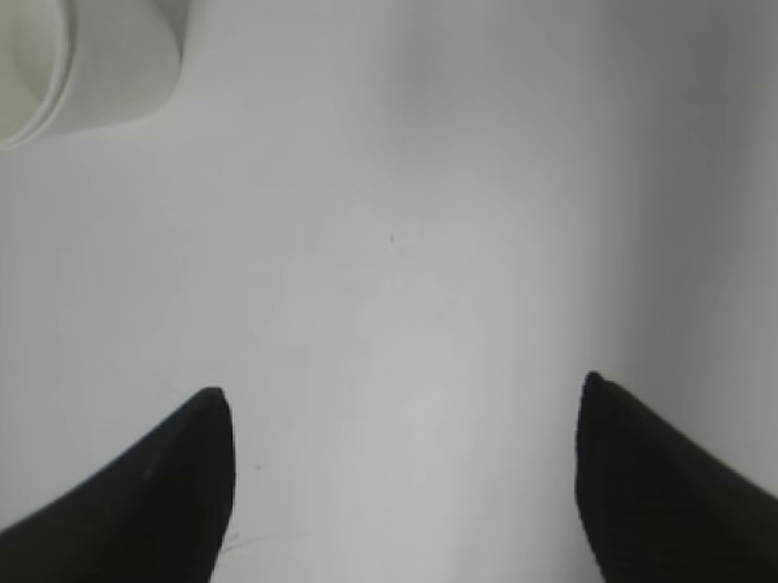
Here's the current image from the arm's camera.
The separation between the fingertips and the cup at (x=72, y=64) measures 0.149 metres.
